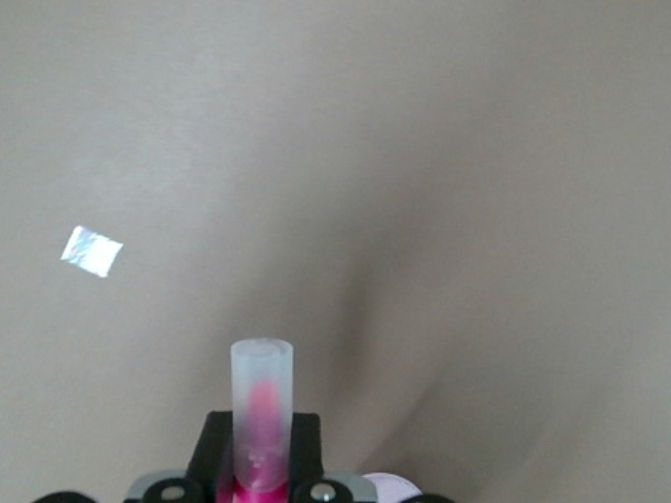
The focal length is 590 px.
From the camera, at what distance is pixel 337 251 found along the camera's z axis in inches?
15.52

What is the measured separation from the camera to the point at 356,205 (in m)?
0.392

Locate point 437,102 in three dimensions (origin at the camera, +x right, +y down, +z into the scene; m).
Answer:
(0.067, -0.099, 0.392)

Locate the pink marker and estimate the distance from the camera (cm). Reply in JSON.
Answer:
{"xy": [260, 406], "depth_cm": 13.9}

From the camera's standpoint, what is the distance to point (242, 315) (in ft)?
1.278

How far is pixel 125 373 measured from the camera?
1.252 ft

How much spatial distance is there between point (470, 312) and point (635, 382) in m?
0.138

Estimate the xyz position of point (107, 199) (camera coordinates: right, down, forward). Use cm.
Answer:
(-14.5, -3.3, 36.5)

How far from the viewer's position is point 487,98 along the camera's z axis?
1.302 ft

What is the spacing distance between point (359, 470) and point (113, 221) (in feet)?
0.783

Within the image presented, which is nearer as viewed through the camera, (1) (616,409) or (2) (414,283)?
(2) (414,283)

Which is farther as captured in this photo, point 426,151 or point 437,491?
point 437,491

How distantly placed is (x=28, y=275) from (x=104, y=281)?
0.156ft

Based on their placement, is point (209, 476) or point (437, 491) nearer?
point (209, 476)

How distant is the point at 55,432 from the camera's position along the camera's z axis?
379mm

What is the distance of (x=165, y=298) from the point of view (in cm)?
37.9

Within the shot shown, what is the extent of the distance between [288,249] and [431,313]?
0.108m

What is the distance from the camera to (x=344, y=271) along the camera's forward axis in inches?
15.63
